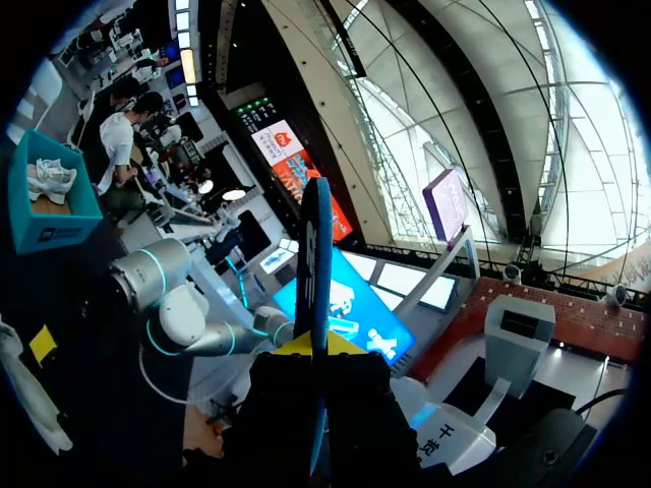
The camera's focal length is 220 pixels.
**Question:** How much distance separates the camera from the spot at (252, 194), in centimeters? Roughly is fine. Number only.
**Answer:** 650

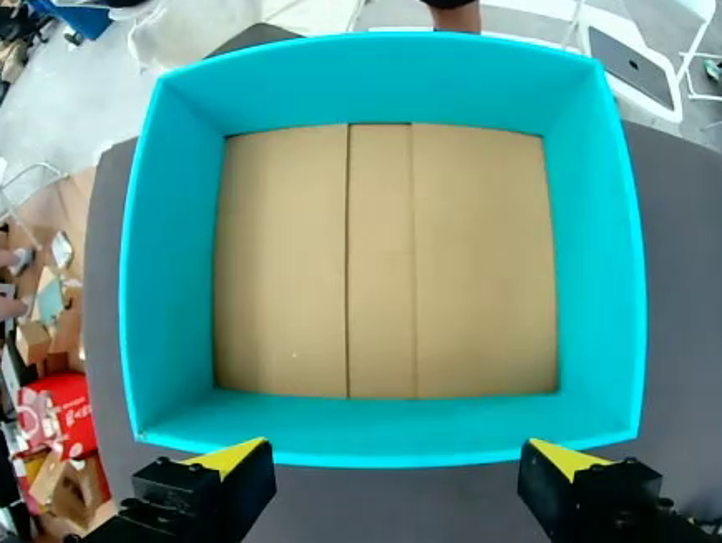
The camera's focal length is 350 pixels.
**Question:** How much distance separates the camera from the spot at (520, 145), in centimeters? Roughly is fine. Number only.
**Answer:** 34

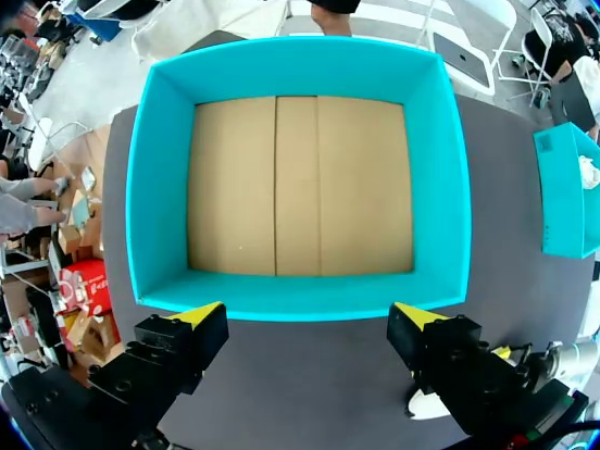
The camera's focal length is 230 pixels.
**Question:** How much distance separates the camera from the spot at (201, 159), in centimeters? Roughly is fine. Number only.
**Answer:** 34

